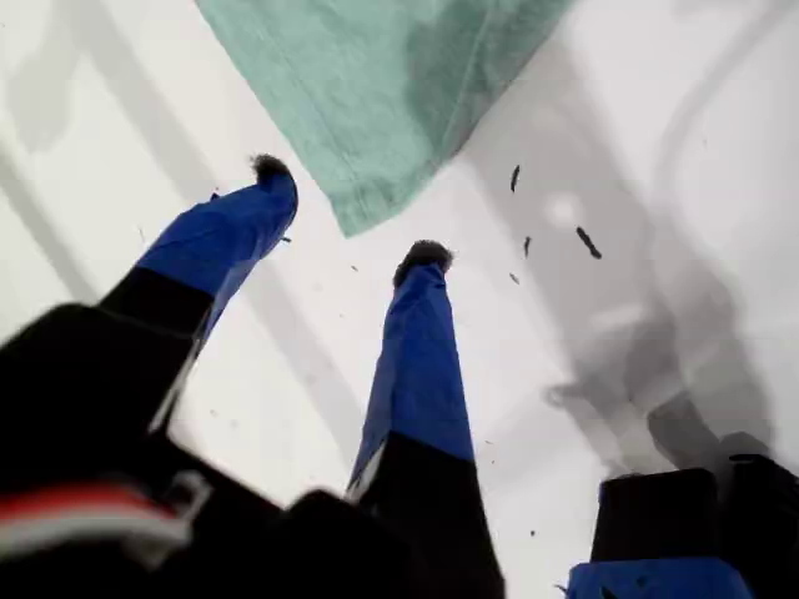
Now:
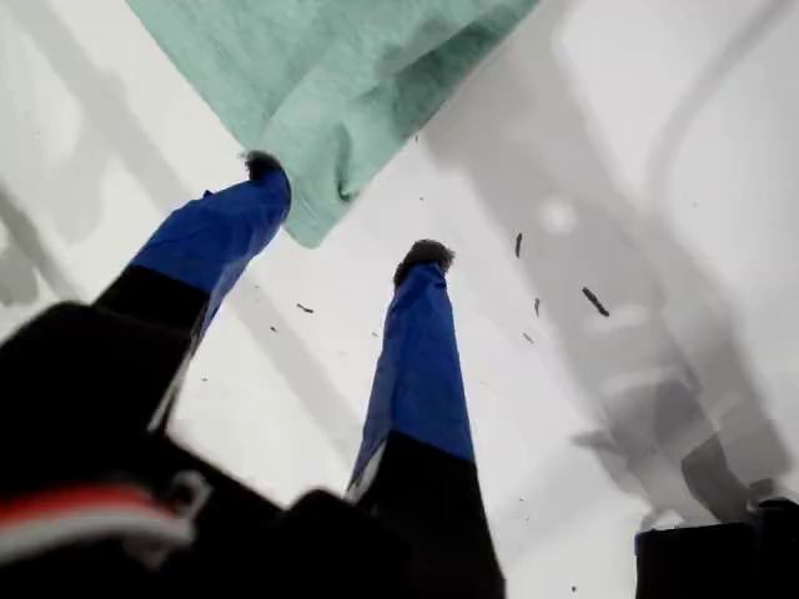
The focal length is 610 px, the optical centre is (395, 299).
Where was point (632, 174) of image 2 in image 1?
[637, 113]
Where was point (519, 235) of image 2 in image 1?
[517, 168]
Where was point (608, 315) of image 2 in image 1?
[599, 256]
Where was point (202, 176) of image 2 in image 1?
[183, 86]
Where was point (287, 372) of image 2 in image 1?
[261, 302]
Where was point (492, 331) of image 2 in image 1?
[476, 271]
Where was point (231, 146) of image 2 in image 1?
[216, 55]
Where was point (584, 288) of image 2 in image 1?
[578, 228]
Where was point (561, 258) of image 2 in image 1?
[554, 199]
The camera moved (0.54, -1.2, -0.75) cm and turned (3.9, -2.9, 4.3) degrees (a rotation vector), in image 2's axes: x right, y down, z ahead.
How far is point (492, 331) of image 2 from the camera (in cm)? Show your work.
In image 1: (476, 271)
Lens distortion: small
Corrected for the turn = (476, 271) rotated by (-3.9, 2.9, -4.3) degrees = (507, 305)
Parallax in y = 305 - 331 = -26 px
Pixels from centre = 305 - 299 = 6 px
Depth = (focal length * move down - pixels from centre * move ahead) / parallax = (610 * (-1.2) - 6 * (-0.75)) / (-26) = (-732 - (-4.5)) / (-26) = -727.5 / (-26) = 28.0 cm
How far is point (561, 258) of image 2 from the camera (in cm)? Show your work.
In image 1: (554, 199)
Lens distortion: small
Corrected for the turn = (554, 199) rotated by (-3.9, 2.9, -4.3) degrees = (579, 227)
Parallax in y = 227 - 258 = -31 px
Pixels from centre = 227 - 299 = -72 px
Depth = (focal length * move down - pixels from centre * move ahead) / parallax = (610 * (-1.2) - (-72) * (-0.75)) / (-31) = (-732 - 54) / (-31) = -786 / (-31) = 25.4 cm
